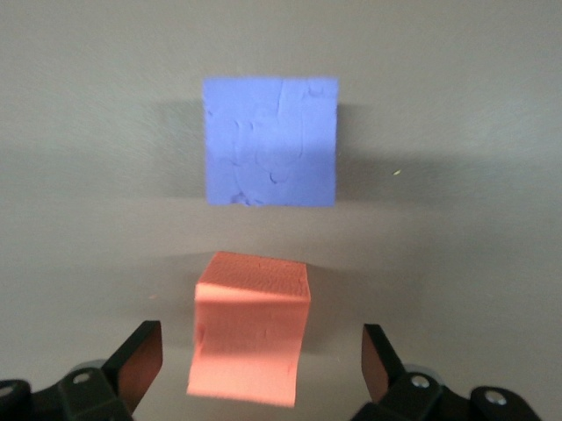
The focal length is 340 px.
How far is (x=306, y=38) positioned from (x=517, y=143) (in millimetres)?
149

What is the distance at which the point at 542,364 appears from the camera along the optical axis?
0.798 feet

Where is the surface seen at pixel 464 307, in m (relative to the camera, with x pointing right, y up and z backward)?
(0.126, -0.065, -0.235)

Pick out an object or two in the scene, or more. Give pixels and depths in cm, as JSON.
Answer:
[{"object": "purple-blue cube", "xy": [270, 140], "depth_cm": 15.9}, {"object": "orange block", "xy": [251, 338], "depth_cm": 17.4}]

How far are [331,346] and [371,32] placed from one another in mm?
208

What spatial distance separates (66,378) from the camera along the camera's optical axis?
0.342 ft

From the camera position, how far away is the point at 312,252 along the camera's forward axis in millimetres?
228

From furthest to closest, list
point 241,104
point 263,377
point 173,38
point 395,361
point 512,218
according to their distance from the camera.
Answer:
point 512,218
point 173,38
point 263,377
point 241,104
point 395,361

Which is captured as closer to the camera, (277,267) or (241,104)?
(241,104)

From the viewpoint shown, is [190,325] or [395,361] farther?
[190,325]

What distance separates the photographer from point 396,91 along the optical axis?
210mm

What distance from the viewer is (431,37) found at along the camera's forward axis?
204mm

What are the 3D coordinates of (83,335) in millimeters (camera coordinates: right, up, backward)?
(-141, -85, -237)

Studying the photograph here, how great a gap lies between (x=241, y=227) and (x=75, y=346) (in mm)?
148

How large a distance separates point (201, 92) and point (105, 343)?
0.185 m

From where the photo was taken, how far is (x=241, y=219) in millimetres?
224

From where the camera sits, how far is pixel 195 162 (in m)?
0.217

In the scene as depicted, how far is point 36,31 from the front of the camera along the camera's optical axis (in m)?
0.201
